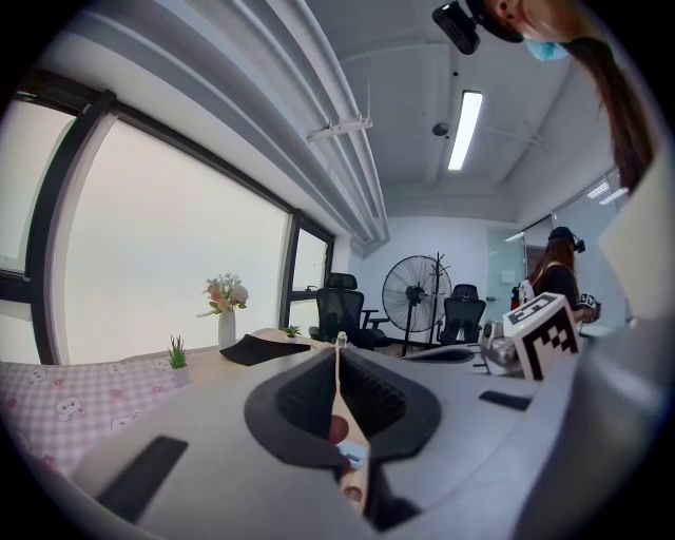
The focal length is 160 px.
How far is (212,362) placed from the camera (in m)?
0.454

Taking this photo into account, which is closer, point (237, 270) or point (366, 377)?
point (366, 377)

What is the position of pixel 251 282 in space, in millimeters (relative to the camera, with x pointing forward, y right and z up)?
(1227, -710, -101)

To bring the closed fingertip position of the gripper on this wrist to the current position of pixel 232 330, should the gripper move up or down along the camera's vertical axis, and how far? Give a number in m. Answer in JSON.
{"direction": "down", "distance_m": 0.200}

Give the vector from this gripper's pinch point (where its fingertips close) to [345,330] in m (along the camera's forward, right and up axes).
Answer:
(1.500, 0.080, -0.587)

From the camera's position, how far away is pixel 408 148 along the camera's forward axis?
84.74 inches

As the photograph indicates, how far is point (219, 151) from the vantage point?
71.6 centimetres

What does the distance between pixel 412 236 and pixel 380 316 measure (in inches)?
67.15

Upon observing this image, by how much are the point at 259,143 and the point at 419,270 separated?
176.2 centimetres

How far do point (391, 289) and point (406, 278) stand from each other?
0.197m

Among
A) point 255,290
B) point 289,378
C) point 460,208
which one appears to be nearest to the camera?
point 289,378

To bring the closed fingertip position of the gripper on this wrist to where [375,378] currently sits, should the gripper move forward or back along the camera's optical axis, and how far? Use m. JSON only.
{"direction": "back", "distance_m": 0.042}

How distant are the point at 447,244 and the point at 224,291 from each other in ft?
11.055

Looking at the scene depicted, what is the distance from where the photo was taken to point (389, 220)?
316.6 cm

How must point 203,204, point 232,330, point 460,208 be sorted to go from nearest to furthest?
point 232,330, point 203,204, point 460,208

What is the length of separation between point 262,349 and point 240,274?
716mm

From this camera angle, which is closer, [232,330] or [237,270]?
[232,330]

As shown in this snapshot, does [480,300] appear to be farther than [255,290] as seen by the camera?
Yes

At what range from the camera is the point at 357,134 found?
83.0 centimetres

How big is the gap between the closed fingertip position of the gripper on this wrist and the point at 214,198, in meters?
1.233

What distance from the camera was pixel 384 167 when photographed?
274.2cm

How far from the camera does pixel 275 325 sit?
1519 mm

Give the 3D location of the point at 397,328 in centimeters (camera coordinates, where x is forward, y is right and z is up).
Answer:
(280.3, 113.5, -111.1)

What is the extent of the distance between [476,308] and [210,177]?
2.893 m

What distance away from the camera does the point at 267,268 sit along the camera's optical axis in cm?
138.1

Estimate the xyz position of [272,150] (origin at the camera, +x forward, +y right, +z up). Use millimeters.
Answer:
(859, -423, 788)

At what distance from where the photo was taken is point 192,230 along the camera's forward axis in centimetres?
75.4
